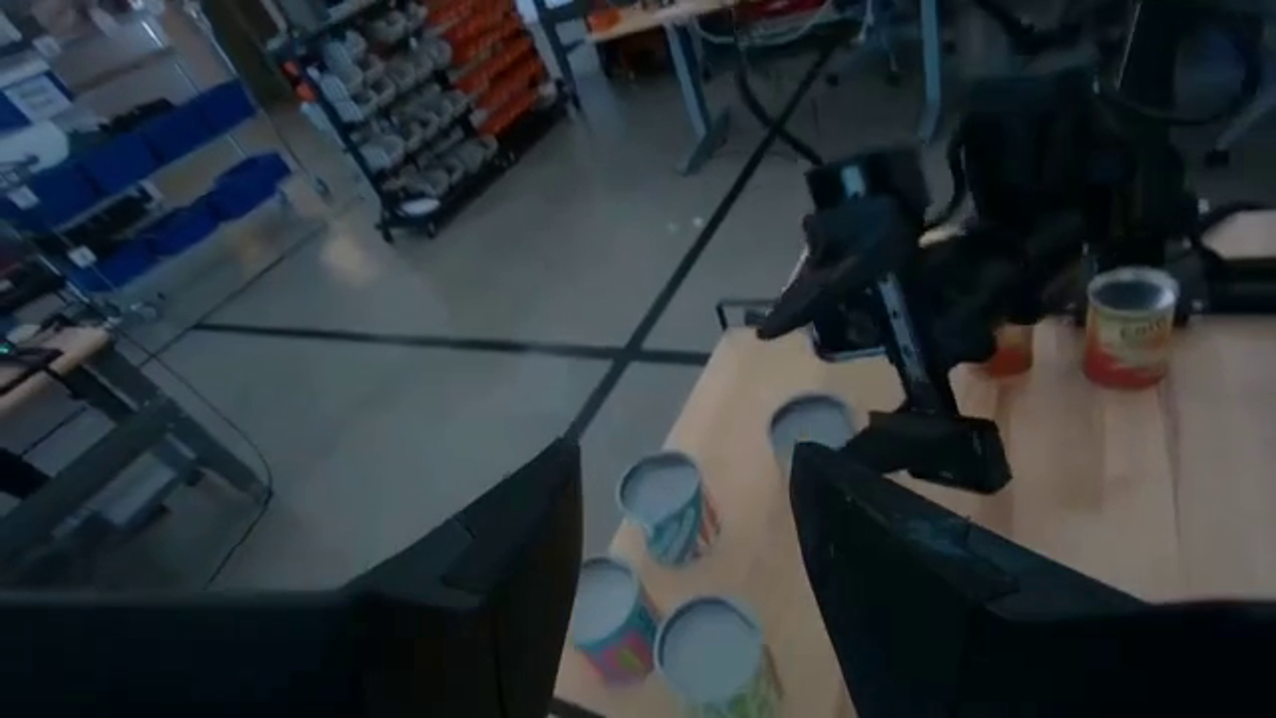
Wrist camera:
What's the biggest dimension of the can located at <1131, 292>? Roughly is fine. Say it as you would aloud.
Twelve centimetres
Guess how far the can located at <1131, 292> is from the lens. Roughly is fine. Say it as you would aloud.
Sixty-one centimetres
